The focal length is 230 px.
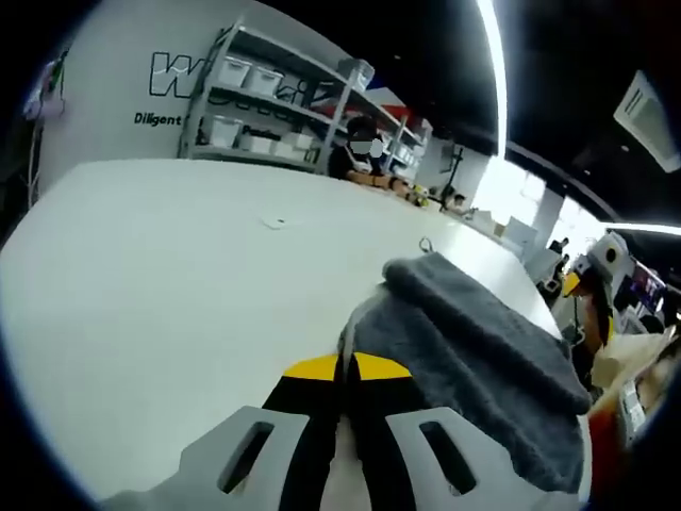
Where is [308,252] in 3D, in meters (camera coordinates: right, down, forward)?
(-0.045, -0.003, 0.281)

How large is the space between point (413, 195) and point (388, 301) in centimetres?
123.0

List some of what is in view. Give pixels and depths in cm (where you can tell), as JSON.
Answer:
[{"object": "worktop", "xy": [160, 277], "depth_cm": 14.1}, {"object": "wall", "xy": [96, 75]}]

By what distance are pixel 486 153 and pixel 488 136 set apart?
88.4cm

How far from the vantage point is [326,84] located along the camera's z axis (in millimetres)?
2358

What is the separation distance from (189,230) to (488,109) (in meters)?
4.529

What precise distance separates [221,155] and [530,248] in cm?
642.2

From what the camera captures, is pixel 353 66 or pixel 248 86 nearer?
pixel 248 86

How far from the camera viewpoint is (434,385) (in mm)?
138

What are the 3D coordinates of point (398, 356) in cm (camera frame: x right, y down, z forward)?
(4.2, 7.9, 16.0)

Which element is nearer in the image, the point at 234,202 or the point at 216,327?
the point at 216,327

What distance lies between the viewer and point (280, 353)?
0.133 metres

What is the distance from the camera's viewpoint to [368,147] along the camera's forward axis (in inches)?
61.55

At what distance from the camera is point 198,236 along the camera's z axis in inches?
8.61

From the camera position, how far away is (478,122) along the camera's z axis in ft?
11.436

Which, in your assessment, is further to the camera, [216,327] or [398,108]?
[398,108]

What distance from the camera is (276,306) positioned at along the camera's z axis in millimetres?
174

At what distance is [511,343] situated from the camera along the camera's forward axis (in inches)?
6.84
